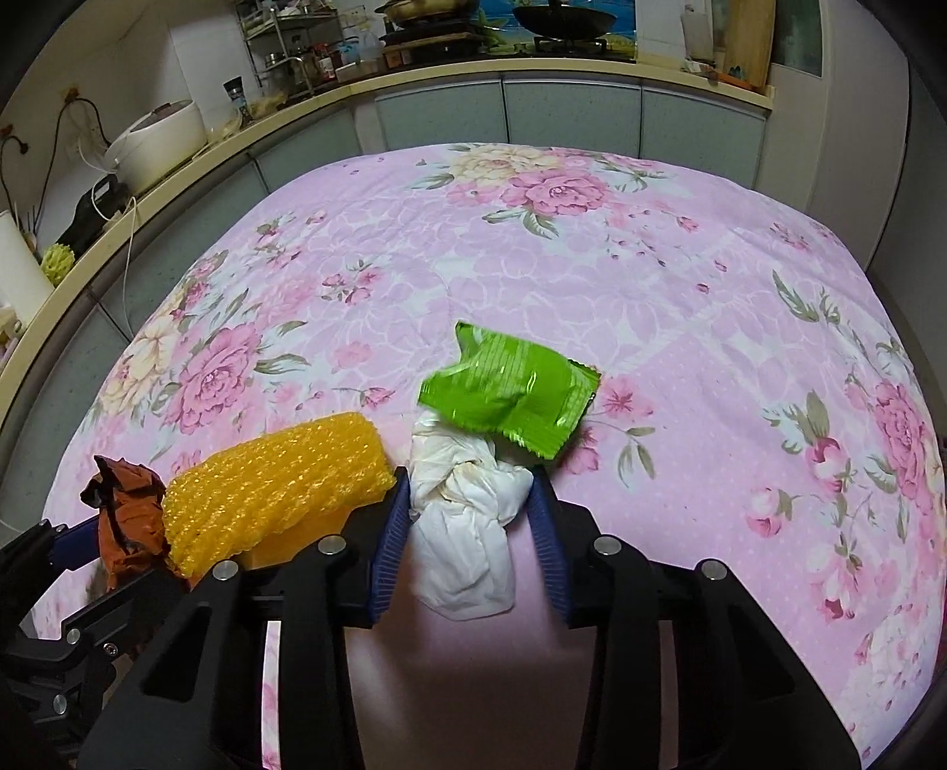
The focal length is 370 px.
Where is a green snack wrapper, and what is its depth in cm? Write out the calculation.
Location: (518, 388)
Edge pixels: (447, 367), (581, 415)
Apparent size = √((581 − 447)² + (415 − 367)²) = 142 px
Real size ≈ 4.4 cm
Depth = focal length × real size ÷ apparent size = 370 × 4.4 ÷ 142 = 11.5 cm
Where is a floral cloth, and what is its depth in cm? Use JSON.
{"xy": [757, 429], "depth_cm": 11.6}
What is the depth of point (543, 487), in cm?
10.5
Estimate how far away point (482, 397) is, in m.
0.11
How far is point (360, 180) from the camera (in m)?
0.29
